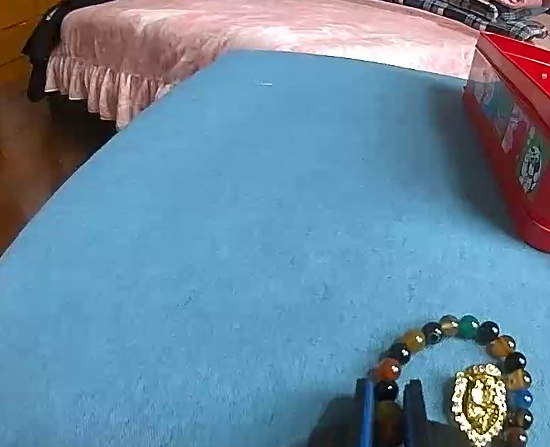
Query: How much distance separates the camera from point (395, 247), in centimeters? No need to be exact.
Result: 17cm or so.
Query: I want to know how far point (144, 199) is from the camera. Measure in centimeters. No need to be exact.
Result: Its depth is about 21cm.
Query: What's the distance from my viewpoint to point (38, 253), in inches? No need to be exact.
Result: Around 7in.
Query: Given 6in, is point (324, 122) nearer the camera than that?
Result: Nope
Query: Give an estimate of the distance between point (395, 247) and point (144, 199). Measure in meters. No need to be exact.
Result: About 0.12m apart.
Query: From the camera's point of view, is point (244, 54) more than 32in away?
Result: Nope
